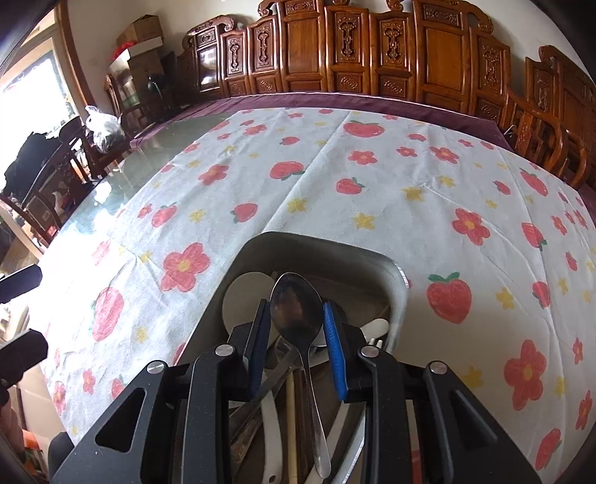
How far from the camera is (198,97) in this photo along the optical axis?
1.279 meters

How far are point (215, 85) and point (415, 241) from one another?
1.608m

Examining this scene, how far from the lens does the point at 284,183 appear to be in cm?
30.1

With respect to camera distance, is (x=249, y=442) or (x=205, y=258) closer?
(x=249, y=442)

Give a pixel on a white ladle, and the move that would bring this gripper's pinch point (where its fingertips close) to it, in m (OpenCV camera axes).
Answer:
(243, 297), offset (-0.040, -0.003, 0.034)

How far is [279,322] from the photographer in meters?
0.121

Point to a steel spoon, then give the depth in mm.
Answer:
(298, 312), 120 mm

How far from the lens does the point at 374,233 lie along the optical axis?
228 millimetres

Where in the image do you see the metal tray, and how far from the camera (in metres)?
(327, 249), 0.167 metres

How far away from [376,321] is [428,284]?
69 mm

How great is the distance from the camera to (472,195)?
0.796 ft

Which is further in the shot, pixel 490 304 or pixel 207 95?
pixel 207 95

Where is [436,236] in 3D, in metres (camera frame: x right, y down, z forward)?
(0.150, -0.016, 0.214)

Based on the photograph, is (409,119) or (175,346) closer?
(175,346)

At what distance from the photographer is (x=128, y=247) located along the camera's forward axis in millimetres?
280

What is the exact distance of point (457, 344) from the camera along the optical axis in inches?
5.74

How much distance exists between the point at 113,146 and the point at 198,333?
176.1 cm

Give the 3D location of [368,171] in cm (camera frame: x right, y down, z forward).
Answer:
(10.0, -11.0, 29.5)

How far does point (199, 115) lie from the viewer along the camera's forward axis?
40.12 inches

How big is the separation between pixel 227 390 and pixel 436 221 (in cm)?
25.7

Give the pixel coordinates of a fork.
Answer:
(371,342)
